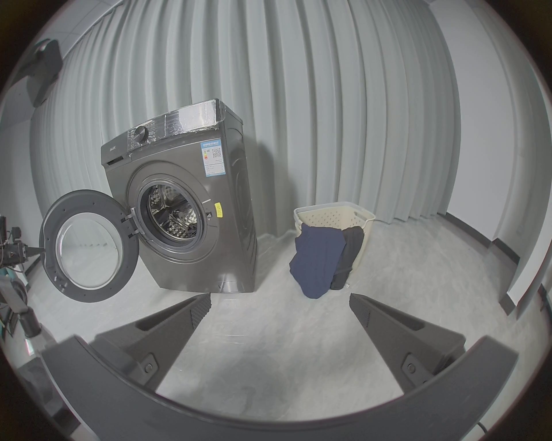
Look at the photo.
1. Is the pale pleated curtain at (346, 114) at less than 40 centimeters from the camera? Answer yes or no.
No.
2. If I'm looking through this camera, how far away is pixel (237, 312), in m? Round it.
0.63 meters.
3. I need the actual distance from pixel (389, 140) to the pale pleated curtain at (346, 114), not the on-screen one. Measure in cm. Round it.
44 centimeters.
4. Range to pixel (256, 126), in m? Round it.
0.88 meters.
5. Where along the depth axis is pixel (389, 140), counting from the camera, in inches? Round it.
37 inches.
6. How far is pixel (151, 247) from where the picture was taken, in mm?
581 millimeters.
